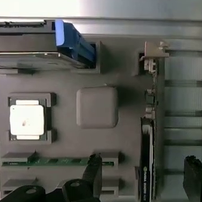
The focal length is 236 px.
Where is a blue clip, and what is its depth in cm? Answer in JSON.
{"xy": [75, 43], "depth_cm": 16.4}
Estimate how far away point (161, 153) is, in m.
0.32
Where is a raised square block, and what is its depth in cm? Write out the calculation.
Pixel: (97, 106)
Endpoints: (97, 86), (97, 128)
Size in the image = 128 - 86 = 42 px
Actual size ~ 3.0 cm
Depth = focal length * actual size / size in the image = 236 * 3.0 / 42 = 16.9 cm
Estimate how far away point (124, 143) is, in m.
0.31
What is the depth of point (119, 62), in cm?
30.5
